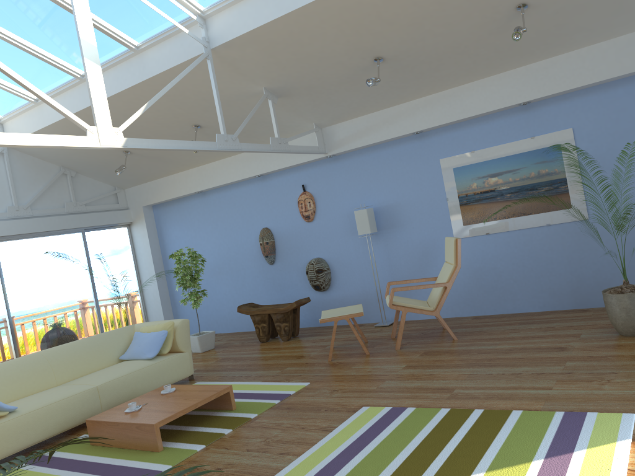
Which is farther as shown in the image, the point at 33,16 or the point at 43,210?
the point at 43,210

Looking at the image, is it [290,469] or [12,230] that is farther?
[12,230]

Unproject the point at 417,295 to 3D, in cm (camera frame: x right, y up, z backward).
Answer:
(122, -70, -669)

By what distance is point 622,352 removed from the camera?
4068 millimetres

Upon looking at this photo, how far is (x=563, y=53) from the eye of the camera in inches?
210

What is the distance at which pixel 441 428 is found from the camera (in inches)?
129

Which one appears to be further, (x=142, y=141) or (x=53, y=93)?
(x=53, y=93)

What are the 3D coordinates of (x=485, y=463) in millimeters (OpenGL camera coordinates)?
(839, -1126, -2739)

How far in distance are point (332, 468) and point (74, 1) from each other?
12.5 feet

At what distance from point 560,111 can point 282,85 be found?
2.91m

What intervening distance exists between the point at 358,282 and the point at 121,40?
394cm

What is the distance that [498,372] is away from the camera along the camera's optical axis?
13.7ft

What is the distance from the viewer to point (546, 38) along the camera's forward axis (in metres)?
5.12

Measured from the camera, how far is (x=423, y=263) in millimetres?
6594

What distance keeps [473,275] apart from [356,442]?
3.45 m

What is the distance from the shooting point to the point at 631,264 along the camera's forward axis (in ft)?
17.7

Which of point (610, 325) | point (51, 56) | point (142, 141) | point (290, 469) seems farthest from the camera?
point (51, 56)

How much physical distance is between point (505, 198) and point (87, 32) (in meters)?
4.35

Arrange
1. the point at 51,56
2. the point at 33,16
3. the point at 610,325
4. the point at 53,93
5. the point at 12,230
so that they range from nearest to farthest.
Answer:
the point at 610,325 < the point at 33,16 < the point at 51,56 < the point at 53,93 < the point at 12,230

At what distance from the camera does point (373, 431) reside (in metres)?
3.43

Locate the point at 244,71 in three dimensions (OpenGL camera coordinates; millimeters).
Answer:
(-770, 1744, -5759)

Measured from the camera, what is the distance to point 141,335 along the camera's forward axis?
5.74 m

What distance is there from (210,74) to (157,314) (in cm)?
488
